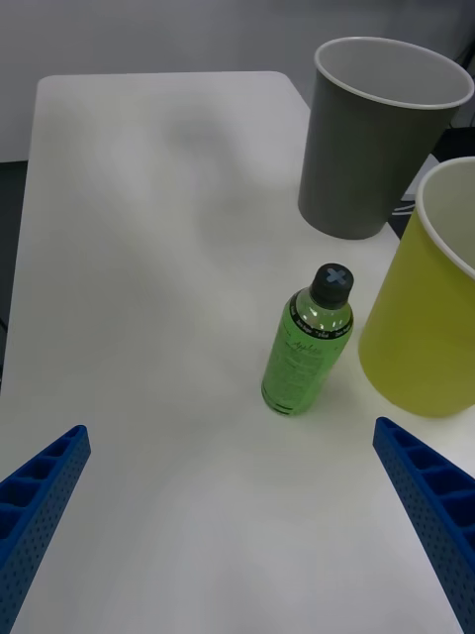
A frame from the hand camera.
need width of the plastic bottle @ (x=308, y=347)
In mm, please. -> About 60 millimetres, judging by the image.
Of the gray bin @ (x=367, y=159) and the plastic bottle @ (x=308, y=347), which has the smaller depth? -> Closer: the plastic bottle
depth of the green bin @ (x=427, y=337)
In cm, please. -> 36.6 centimetres or so.
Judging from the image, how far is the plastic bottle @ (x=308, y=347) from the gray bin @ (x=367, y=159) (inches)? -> About 12.6 inches apart.
